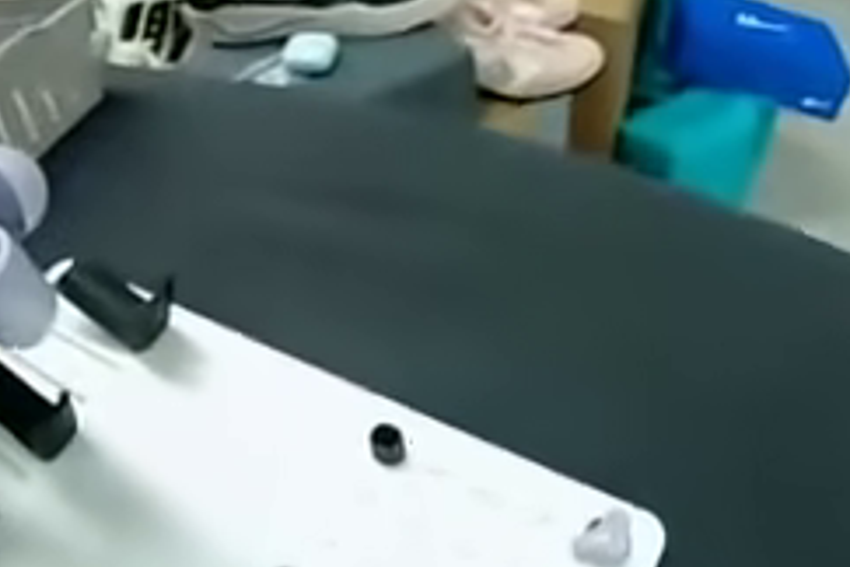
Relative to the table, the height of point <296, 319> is 0 mm.
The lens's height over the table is 234 mm.
